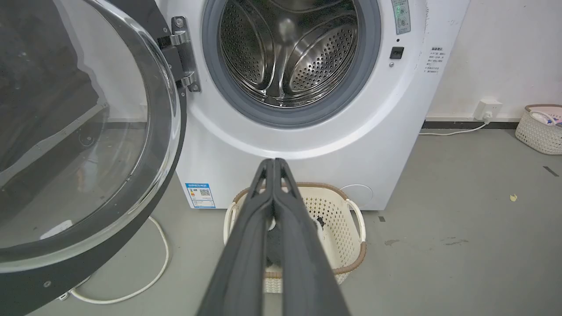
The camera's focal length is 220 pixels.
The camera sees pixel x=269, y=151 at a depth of 54.2 centimetres.
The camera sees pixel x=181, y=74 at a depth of 39.7 centimetres.
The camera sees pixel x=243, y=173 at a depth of 57.2 centimetres.
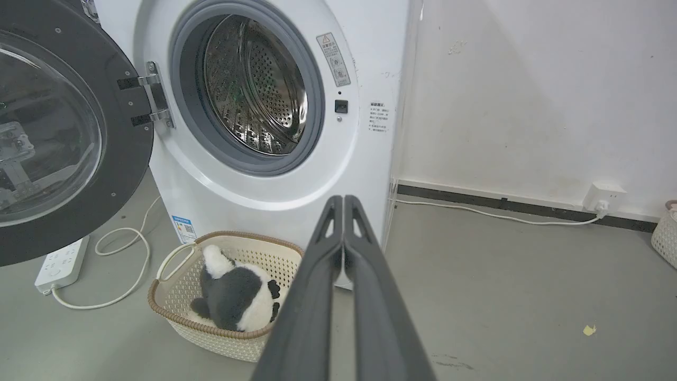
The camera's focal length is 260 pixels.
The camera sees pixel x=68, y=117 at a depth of 42.3 centimetres.
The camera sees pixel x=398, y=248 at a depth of 82.5 centimetres.
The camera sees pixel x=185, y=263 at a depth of 59.9 centimetres.
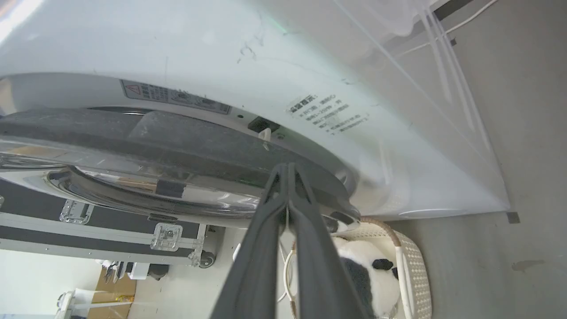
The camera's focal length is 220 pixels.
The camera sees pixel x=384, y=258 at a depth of 44.1 centimetres.
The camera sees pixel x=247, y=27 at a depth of 8.1 centimetres.
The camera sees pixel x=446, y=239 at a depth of 44.6 centimetres.
